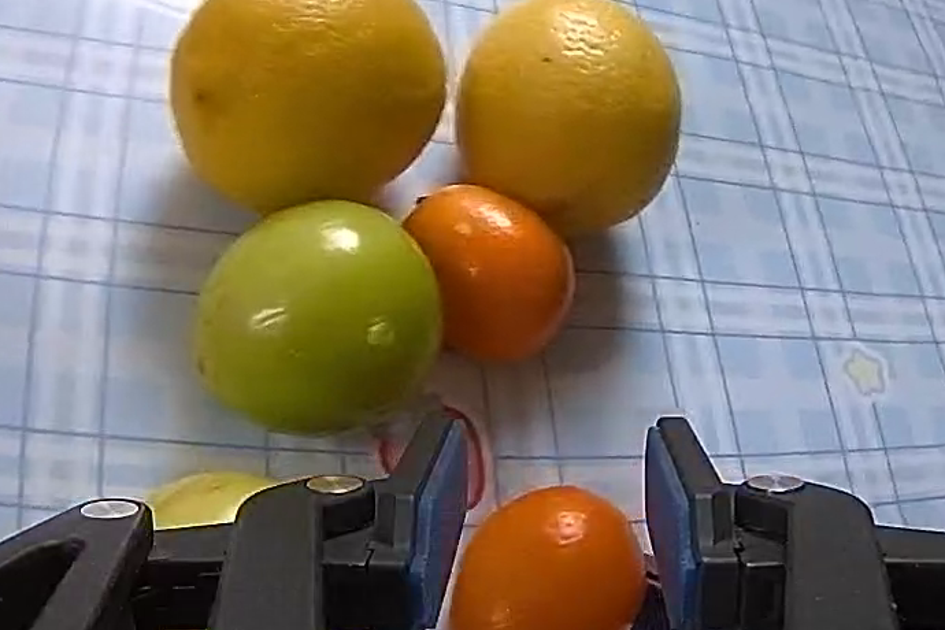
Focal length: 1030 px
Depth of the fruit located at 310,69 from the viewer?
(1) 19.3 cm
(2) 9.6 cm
(1)
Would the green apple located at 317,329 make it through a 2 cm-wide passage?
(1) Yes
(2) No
(2)
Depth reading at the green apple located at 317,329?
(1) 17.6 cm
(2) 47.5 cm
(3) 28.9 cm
(1)
